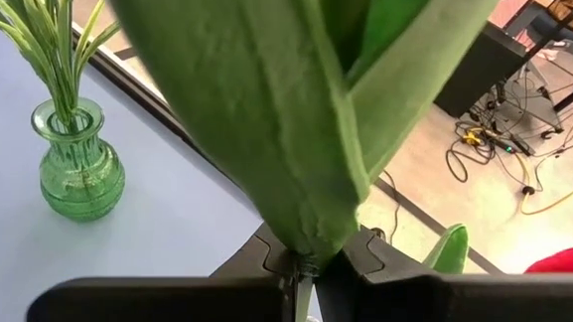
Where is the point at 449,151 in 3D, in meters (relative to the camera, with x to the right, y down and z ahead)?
(1.079, -0.064, 2.157)

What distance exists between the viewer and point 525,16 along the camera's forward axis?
7.416 ft

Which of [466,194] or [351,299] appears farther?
[466,194]

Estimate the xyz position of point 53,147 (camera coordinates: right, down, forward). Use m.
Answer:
(-0.198, -0.011, 0.266)

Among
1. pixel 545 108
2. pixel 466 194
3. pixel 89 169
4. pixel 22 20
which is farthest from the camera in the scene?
pixel 545 108

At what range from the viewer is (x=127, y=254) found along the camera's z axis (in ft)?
1.086

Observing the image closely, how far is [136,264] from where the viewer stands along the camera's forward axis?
0.328 metres

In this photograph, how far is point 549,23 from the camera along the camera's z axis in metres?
2.581

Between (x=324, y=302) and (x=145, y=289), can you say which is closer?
(x=145, y=289)

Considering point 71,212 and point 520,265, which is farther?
point 520,265

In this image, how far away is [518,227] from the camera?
1.923 m

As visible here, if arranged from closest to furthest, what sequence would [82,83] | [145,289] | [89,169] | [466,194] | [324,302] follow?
1. [145,289]
2. [324,302]
3. [89,169]
4. [82,83]
5. [466,194]

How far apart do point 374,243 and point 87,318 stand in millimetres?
56

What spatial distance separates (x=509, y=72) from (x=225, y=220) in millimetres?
2392

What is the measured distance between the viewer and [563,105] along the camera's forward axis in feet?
9.076

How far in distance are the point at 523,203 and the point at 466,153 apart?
45.2cm

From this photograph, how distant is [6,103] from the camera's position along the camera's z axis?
383 millimetres

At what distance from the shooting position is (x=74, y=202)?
11.39 inches

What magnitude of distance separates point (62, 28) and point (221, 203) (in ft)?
0.818

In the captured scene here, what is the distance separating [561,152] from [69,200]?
133.55 inches

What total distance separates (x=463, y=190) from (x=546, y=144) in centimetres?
128.6

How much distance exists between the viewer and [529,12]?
223.5 cm

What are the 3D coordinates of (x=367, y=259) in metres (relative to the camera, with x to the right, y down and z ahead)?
(0.016, 0.020, 0.065)
